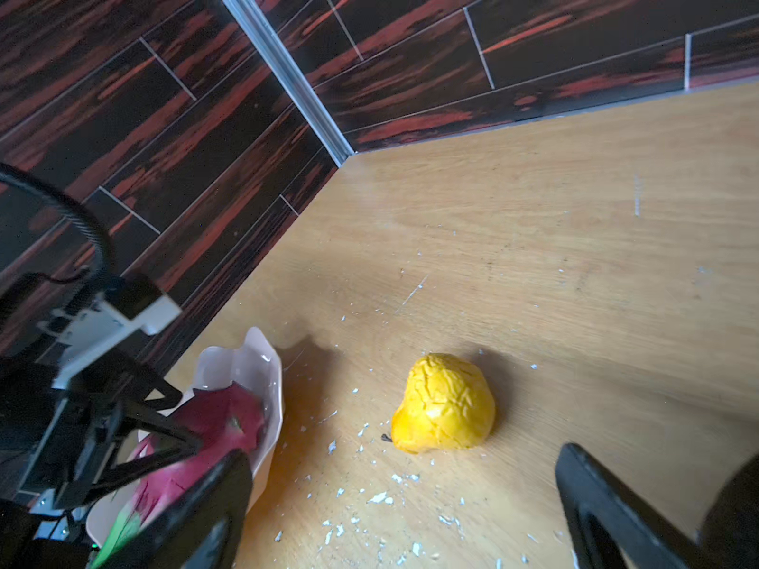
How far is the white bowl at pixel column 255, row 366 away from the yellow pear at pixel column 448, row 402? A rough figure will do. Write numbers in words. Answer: Two hundred sixty-five millimetres
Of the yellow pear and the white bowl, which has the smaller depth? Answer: The yellow pear
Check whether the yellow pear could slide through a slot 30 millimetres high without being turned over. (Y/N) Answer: N
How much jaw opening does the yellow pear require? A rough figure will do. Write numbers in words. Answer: Sixty-five millimetres
